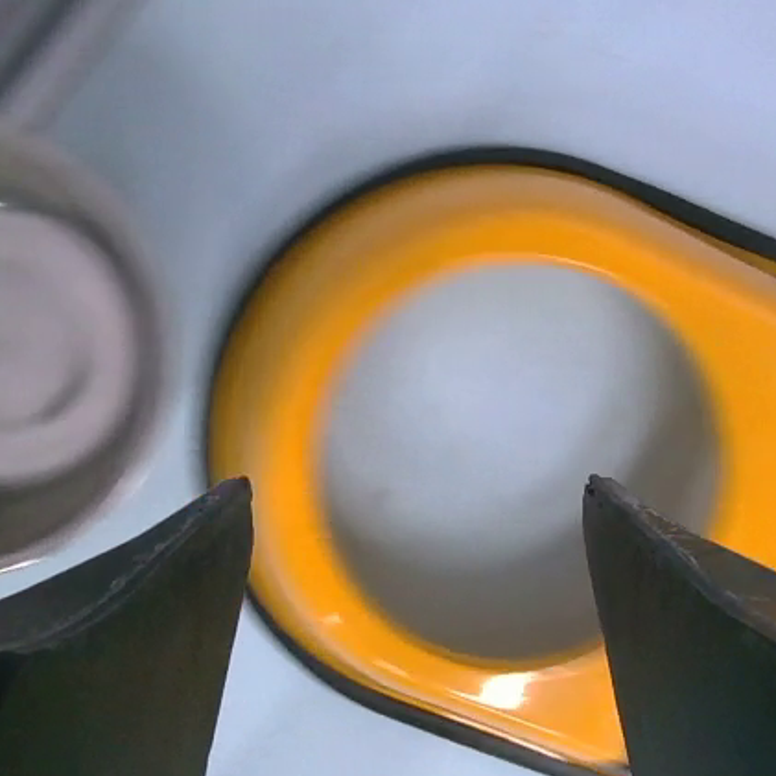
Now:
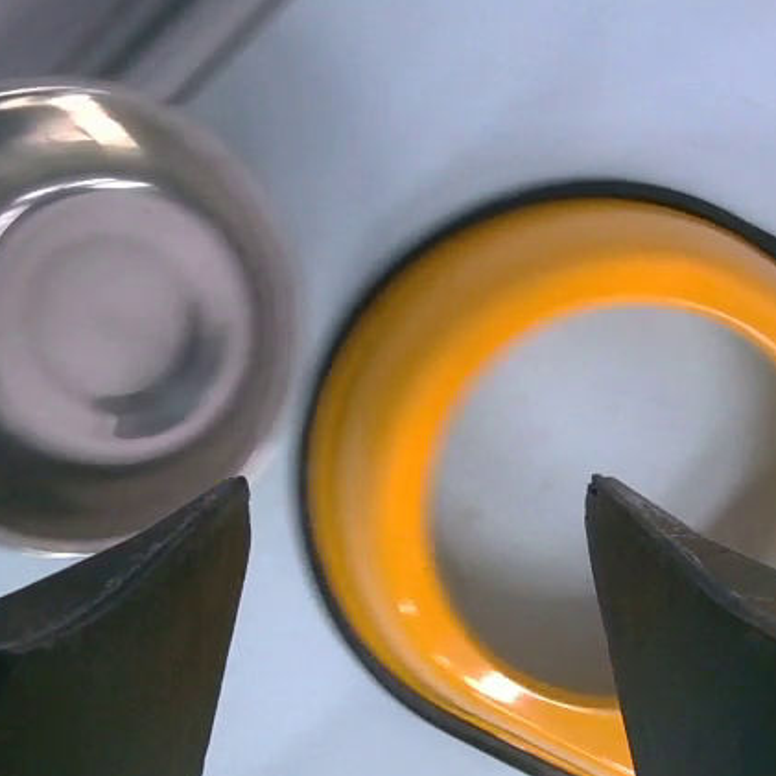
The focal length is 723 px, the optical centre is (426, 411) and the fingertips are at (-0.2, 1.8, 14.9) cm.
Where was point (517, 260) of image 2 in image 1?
[376, 235]
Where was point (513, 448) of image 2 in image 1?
[408, 428]
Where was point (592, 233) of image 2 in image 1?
[448, 199]
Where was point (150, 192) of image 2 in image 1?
[15, 216]
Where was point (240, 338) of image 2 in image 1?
[124, 345]
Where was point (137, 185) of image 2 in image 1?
[0, 210]
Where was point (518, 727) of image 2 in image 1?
[455, 703]
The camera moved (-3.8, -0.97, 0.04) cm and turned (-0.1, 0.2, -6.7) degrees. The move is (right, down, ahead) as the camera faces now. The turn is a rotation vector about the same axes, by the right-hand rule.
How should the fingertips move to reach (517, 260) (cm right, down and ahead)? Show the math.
In image 1: (376, 235)
Lens distortion: small
With the camera's turn undone = (376, 235) rotated by (0.1, -0.2, 6.7) degrees = (394, 229)
Disparity in x = 394 - 517 = -123 px
Pixels from centre = 394 - 426 = -32 px
Depth = (focal length * move right - pixels from centre * move ahead) / disparity = (723 * (-3.8) - (-32) * 0.04) / (-123) = (-2747.4 - (-1.28)) / (-123) = -2746.12 / (-123) = 22.3 cm
Right of the camera = (x - centre x) * depth / focal length = (517 - 426) * 22.3 / 723 = 2.8 cm
Down from the camera = (y - centre y) * depth / focal length = (260 - 411) * 22.3 / 723 = -4.7 cm
Offset = (right, down, depth) - fingertips = (2.8, -4.7, 22.3) - (-0.2, 1.8, 14.9) = (3.0, -6.5, 7.4) cm
Between the fingers? no
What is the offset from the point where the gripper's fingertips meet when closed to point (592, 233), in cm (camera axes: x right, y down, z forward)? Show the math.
In image 1: (448, 199)
Lens distortion: small
With the camera's turn undone = (448, 199) rotated by (0.1, -0.2, 6.7) degrees = (470, 202)
Disparity in x = 470 - 592 = -122 px
Pixels from centre = 470 - 426 = 44 px
Depth = (focal length * move right - pixels from centre * move ahead) / disparity = (723 * (-3.8) - 44 * 0.04) / (-122) = (-2747.4 - 1.76) / (-122) = -2749.16 / (-122) = 22.5 cm
Right of the camera = (x - centre x) * depth / focal length = (592 - 426) * 22.5 / 723 = 5.2 cm
Down from the camera = (y - centre y) * depth / focal length = (233 - 411) * 22.5 / 723 = -5.5 cm
Offset = (right, down, depth) - fingertips = (5.2, -5.5, 22.5) - (-0.2, 1.8, 14.9) = (5.4, -7.3, 7.6) cm
Between the fingers? no
